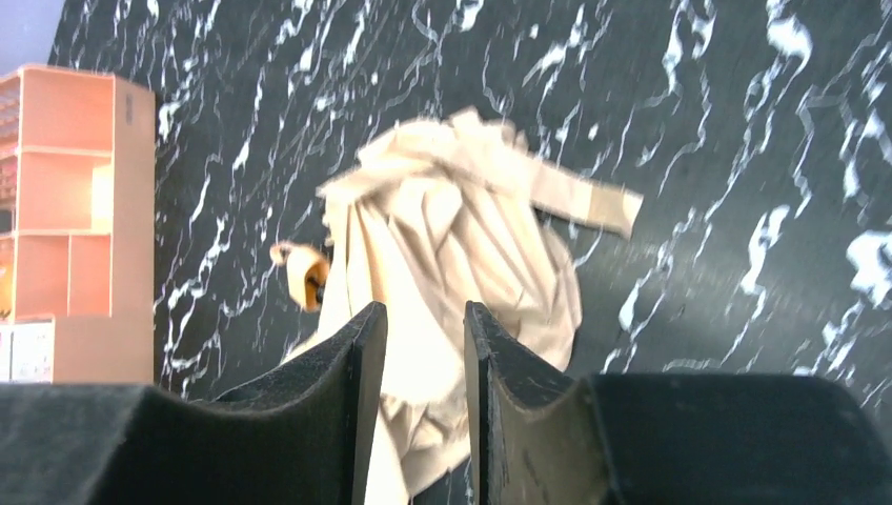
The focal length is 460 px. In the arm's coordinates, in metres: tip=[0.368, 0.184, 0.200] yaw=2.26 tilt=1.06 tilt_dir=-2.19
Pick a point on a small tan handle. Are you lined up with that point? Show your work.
Small tan handle: pixel (305, 263)
Spot straight below the gripper: (520, 312)
Offset right in the picture ≈ -0.169 m
Offset up in the picture ≈ 0.038 m
Picture right, in the arm's axes = (cos(yaw), sin(yaw)) = (cos(2.26), sin(2.26)) = (-0.636, 0.772)
Picture up, in the arm's axes = (-sin(yaw), cos(yaw)) = (-0.772, -0.636)
Move = offset right × picture right + offset up × picture up = -0.169 × (-0.636, 0.772) + 0.038 × (-0.772, -0.636) = (0.078, -0.155) m
Target = tip + move = (0.368, 0.184) + (0.078, -0.155) = (0.446, 0.029) m
Length of the move = √(0.078² + (-0.155)²) = 0.174 m
Lined up (within 0.02 m)? 0.174 ≥ 0.02, so no
